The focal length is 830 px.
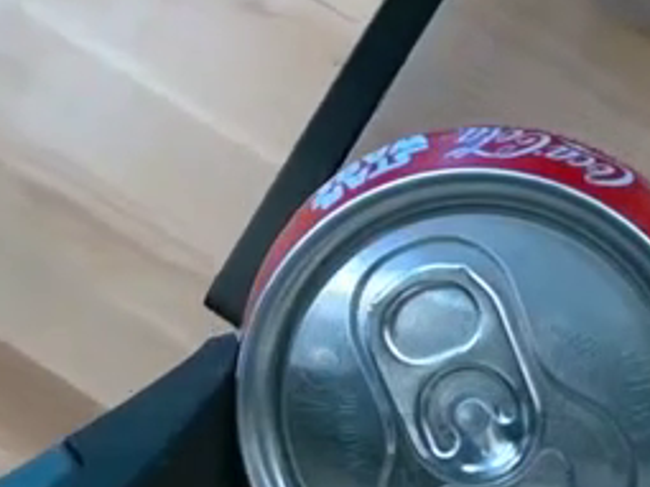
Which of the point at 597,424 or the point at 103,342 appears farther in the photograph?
the point at 103,342

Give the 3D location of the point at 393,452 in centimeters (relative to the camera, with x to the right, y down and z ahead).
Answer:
(0.8, 2.4, 9.3)

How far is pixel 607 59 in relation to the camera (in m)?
0.20

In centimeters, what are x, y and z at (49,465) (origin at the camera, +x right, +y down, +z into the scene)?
(-2.3, 1.9, 7.4)

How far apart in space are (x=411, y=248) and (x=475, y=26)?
0.13 m

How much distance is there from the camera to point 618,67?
203 millimetres

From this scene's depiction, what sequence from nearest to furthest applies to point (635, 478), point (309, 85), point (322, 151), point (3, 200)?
point (635, 478) < point (322, 151) < point (309, 85) < point (3, 200)

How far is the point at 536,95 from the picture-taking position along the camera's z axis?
0.680 ft

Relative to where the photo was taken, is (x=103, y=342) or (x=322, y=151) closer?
(x=322, y=151)

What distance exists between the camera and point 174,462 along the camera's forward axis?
0.08m

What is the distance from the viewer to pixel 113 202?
0.39 metres

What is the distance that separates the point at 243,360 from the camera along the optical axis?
97 millimetres

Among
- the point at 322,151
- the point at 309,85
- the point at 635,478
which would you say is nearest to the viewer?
the point at 635,478

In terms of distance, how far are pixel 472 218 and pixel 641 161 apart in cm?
13.0

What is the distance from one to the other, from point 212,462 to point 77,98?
1.092 feet

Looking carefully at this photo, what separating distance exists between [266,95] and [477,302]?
0.972ft

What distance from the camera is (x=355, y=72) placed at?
0.599 ft

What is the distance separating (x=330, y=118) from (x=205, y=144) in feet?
0.67

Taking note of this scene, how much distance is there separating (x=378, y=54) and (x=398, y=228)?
9.7 centimetres

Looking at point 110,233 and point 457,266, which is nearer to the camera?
point 457,266

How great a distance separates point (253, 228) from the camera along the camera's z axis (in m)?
0.19

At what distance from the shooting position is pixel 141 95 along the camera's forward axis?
1.266 ft

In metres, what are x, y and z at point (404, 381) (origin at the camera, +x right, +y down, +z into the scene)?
(0.009, 0.015, 0.093)
